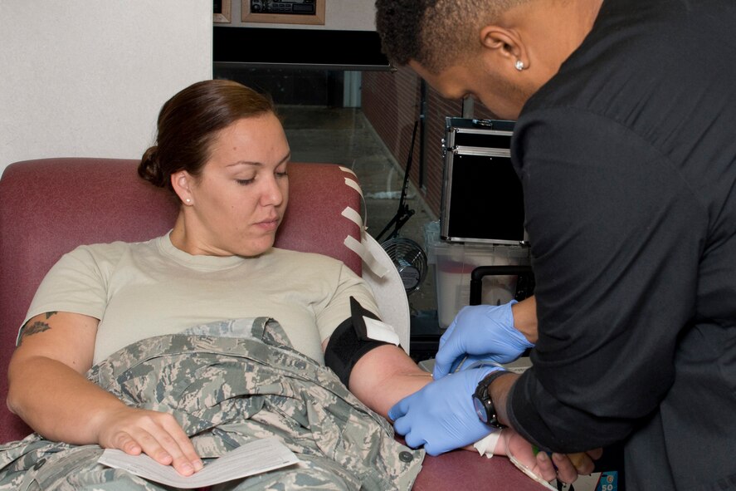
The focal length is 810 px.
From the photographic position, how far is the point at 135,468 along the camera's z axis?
1222mm

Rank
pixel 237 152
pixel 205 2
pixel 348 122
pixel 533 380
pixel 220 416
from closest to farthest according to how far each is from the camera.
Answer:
pixel 533 380 < pixel 220 416 < pixel 237 152 < pixel 205 2 < pixel 348 122

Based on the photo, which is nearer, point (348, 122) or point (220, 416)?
point (220, 416)

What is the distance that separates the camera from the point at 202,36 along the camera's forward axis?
2162mm

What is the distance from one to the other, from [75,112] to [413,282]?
1421 millimetres

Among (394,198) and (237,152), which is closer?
(237,152)

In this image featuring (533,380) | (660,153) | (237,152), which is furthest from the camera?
(237,152)

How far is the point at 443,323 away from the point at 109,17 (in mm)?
1642

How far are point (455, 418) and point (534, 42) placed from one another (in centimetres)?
73

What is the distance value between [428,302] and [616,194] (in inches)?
124

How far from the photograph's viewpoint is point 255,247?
5.95 feet

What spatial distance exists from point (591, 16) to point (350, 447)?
84 cm

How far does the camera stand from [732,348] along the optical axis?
0.99 metres

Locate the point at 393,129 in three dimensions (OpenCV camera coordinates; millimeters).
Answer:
(141, -639, 4430)

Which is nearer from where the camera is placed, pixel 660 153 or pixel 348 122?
pixel 660 153

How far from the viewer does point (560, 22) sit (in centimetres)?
103

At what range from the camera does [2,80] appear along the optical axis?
213 cm

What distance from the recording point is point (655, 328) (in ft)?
3.13

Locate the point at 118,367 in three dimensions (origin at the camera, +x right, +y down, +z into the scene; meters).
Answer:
(-0.48, 0.23, 1.53)

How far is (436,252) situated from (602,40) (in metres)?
2.09

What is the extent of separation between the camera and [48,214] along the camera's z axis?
1896mm

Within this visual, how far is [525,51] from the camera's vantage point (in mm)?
1051

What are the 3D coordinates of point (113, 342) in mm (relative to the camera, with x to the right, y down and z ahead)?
(-516, 197, 1633)
